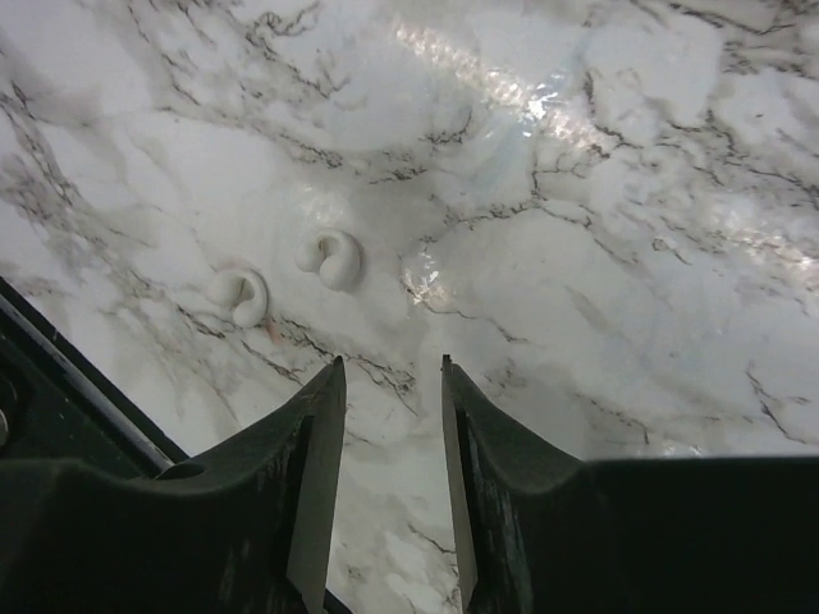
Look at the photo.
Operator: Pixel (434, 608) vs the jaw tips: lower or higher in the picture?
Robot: lower
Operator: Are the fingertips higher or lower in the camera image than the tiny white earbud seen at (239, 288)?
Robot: lower
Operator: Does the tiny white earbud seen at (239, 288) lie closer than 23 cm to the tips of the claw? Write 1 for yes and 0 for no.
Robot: 1
